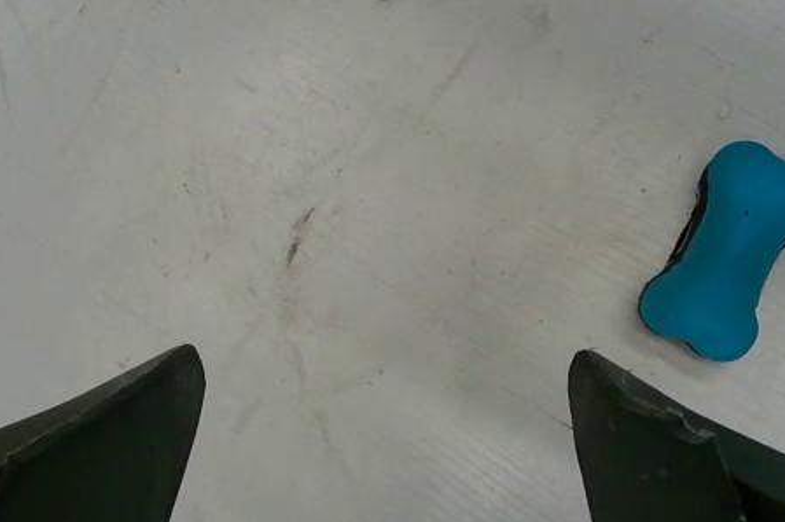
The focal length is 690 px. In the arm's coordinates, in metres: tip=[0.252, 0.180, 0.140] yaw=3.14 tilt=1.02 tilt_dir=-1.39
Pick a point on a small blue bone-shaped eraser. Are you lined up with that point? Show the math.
Small blue bone-shaped eraser: pixel (731, 254)
Going straight down, the gripper lands at: (488, 364)
Gap right in the image ≈ 0.087 m
Gap up in the image ≈ 0.037 m
Image right, in the arm's axes = (cos(yaw), sin(yaw)) = (cos(3.14), sin(3.14)) = (-1.000, 0.002)
Image up, in the arm's axes = (-sin(yaw), cos(yaw)) = (-0.002, -1.000)
Move = gap right × image right + gap up × image up = 0.087 × (-1.000, 0.002) + 0.037 × (-0.002, -1.000) = (-0.087, -0.037) m
Goal = tip + move = (0.252, 0.180) + (-0.087, -0.037) = (0.165, 0.143) m
Length of the move = √((-0.087)² + (-0.037)²) = 0.095 m
Lined up (within 0.02 m)? 0.095 ≥ 0.02, so no
